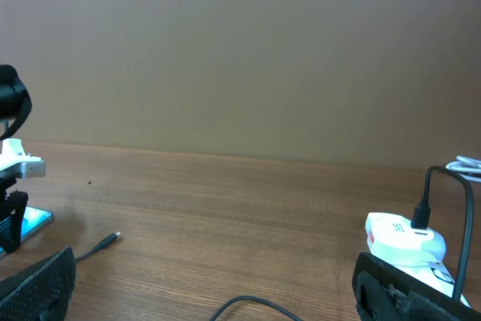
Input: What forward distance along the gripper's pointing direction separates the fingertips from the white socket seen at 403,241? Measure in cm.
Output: 16.9
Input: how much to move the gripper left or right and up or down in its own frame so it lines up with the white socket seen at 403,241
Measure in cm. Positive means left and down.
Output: [-19.9, 13.3]
